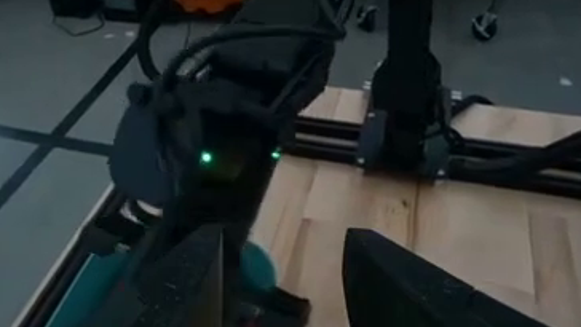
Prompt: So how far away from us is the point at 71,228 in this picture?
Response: I'd estimate 179.5cm.

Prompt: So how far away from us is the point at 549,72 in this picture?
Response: I'd estimate 254.6cm.

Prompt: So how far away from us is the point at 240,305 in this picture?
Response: I'd estimate 36.8cm.

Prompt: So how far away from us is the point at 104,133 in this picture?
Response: I'd estimate 219.9cm.

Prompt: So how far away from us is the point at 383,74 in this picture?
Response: I'd estimate 65.4cm.

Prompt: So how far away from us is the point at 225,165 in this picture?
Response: I'd estimate 30.6cm.

